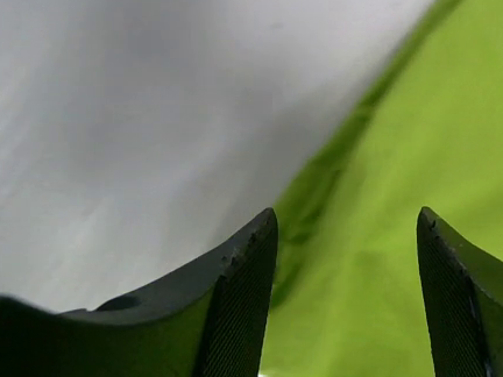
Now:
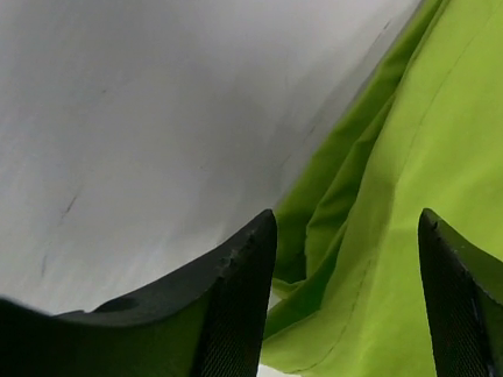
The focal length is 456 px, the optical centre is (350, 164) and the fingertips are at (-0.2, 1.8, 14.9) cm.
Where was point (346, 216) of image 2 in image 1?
[316, 235]
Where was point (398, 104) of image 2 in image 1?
[366, 142]
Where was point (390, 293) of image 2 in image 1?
[352, 310]
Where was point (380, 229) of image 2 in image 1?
[346, 249]
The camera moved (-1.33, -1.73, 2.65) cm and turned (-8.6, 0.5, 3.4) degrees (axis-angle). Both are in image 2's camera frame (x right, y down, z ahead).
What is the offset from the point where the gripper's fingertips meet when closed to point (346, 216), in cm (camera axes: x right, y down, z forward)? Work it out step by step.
Same point in image 1: (316, 235)
Lens distortion: small
Without the rotation = (316, 235) rotated by (8.6, -0.5, -3.4) degrees = (315, 168)
Disparity in y = 168 - 216 = -48 px
Pixels from centre = 168 - 164 = 4 px
Depth = (focal length * move down - pixels from centre * move ahead) / disparity = (456 * (-1.73) - 4 * 2.65) / (-48) = (-788.88 - 10.6) / (-48) = -799.48 / (-48) = 16.7 cm
Right of the camera = (x - centre x) * depth / focal length = (346 - 350) * 16.7 / 456 = -0.1 cm
Down from the camera = (y - centre y) * depth / focal length = (216 - 164) * 16.7 / 456 = 1.9 cm
Offset = (right, down, depth) - fingertips = (-0.1, 1.9, 16.7) - (-0.2, 1.8, 14.9) = (0.1, 0.1, 1.8) cm
Would the fingertips close on that exact spot? maybe
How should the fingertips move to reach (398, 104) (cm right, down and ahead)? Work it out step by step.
Same point in image 1: (366, 142)
Lens distortion: small
Without the rotation = (366, 142) rotated by (8.6, -0.5, -3.4) degrees = (359, 72)
Disparity in x = 359 - 398 = -39 px
Pixels from centre = 359 - 350 = 9 px
Depth = (focal length * move right - pixels from centre * move ahead) / disparity = (456 * (-1.33) - 9 * 2.65) / (-39) = (-606.48 - 23.85) / (-39) = -630.33 / (-39) = 16.2 cm
Right of the camera = (x - centre x) * depth / focal length = (398 - 350) * 16.2 / 456 = 1.7 cm
Down from the camera = (y - centre y) * depth / focal length = (104 - 164) * 16.2 / 456 = -2.1 cm
Offset = (right, down, depth) - fingertips = (1.7, -2.1, 16.2) - (-0.2, 1.8, 14.9) = (1.9, -3.9, 1.3) cm
Would the fingertips close on that exact spot? no
